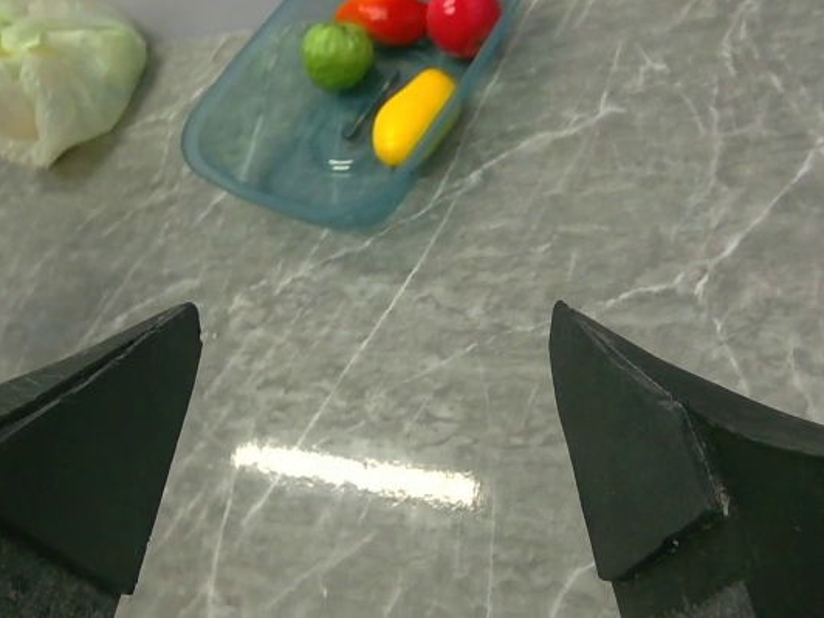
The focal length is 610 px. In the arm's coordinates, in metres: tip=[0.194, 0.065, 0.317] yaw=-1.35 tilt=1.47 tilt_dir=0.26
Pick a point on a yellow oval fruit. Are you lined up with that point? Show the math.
Yellow oval fruit: pixel (409, 113)
Spot straight below the gripper: (544, 524)
Offset right in the image ~ -0.073 m
Offset up in the image ~ 0.345 m
Image right, in the arm's axes = (cos(yaw), sin(yaw)) = (cos(-1.35), sin(-1.35)) = (0.219, -0.976)
Image up, in the arm's axes = (-sin(yaw), cos(yaw)) = (0.976, 0.219)
Move = offset right * image right + offset up * image up = -0.073 * (0.219, -0.976) + 0.345 * (0.976, 0.219) = (0.321, 0.147) m
Target = tip + move = (0.194, 0.065) + (0.321, 0.147) = (0.515, 0.212) m
Length of the move = sqrt(0.321**2 + 0.147**2) = 0.353 m
Lined up (within 0.02 m)? 0.353 >= 0.02, so no
